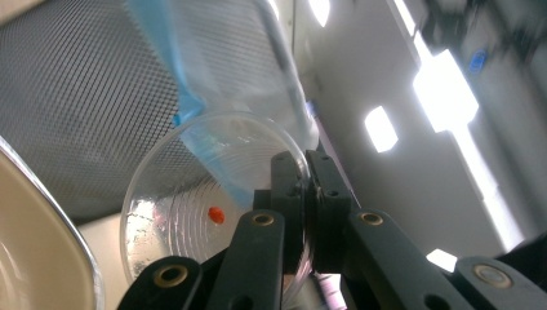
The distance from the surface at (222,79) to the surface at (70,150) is 122 millimetres.
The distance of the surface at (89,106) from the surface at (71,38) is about 45 millimetres.
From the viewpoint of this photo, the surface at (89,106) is 187 millimetres away.
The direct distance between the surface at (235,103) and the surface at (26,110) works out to 139 millimetres.
